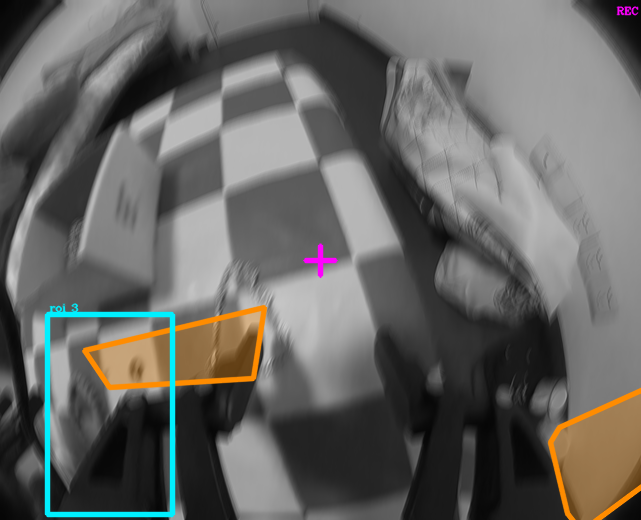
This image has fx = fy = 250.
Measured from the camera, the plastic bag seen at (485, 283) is 44.0 centimetres away.
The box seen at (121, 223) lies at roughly 12.4 centimetres from the camera.
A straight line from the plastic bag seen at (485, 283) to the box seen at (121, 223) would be 58.3 centimetres long.
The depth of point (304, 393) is 13.0 centimetres.
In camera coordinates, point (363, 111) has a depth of 77.8 centimetres.
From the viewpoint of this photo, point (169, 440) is 12.4 centimetres away.
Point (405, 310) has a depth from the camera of 13.8 centimetres.
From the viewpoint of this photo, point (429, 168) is 44.7 centimetres away.
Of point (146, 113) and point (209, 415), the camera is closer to point (209, 415).
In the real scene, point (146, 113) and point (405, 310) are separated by 39.7 centimetres, point to point.
